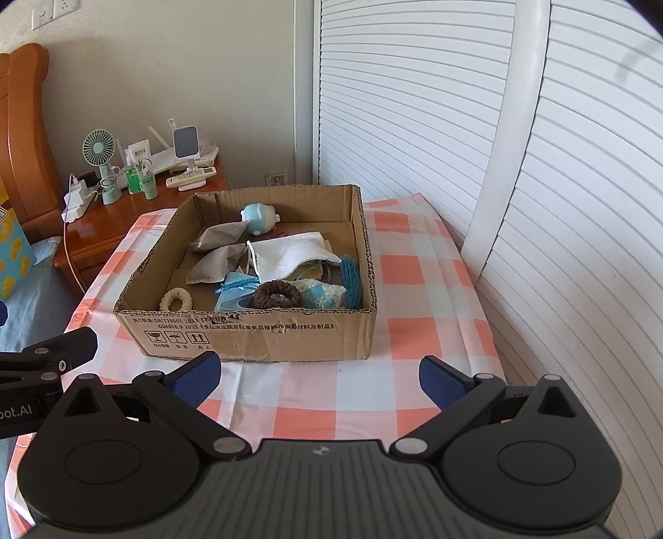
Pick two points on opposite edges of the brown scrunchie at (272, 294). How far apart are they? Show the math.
Real size: about 4.6 cm
Edges: (253, 295), (300, 293)
Apparent size = sqrt((300 - 253)^2 + (295 - 293)^2) = 47 px
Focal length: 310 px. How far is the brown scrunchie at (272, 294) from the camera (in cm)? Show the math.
Depth = focal length * real size / apparent size = 310 * 4.6 / 47 = 30.3 cm
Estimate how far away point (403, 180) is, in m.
0.607
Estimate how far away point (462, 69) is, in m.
0.352
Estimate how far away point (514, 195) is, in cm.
32.2
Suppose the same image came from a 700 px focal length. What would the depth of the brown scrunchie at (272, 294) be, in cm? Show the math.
Depth = focal length * real size / apparent size = 700 * 4.6 / 47 = 68.5 cm
